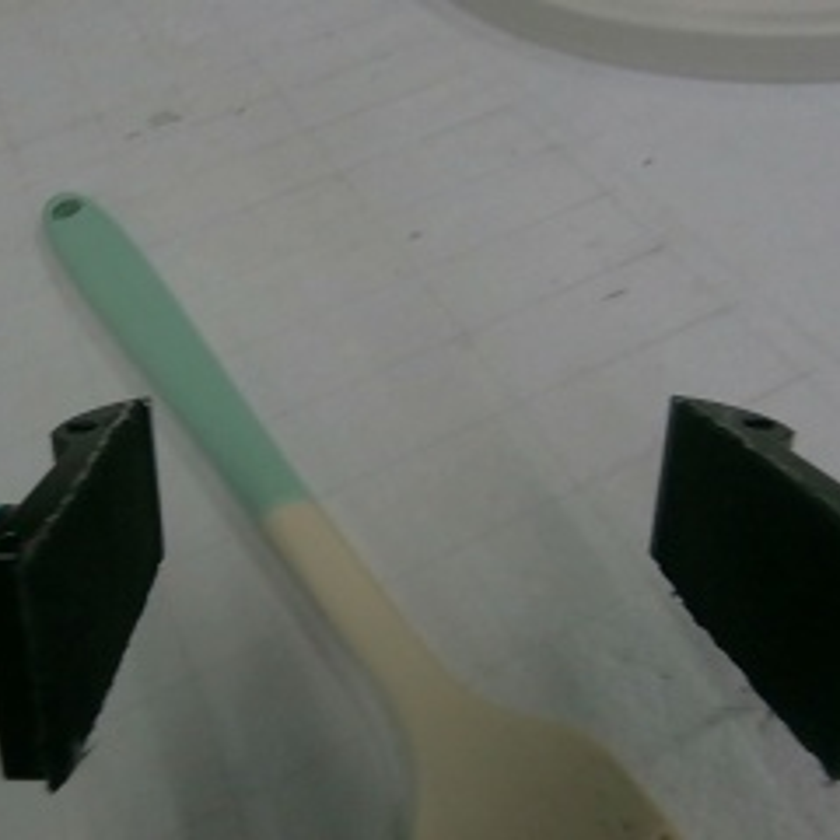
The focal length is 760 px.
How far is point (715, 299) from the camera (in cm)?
14.3
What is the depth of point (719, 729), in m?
0.10
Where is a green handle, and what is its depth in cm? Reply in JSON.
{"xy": [113, 278], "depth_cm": 16.5}
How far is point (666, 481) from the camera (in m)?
0.10
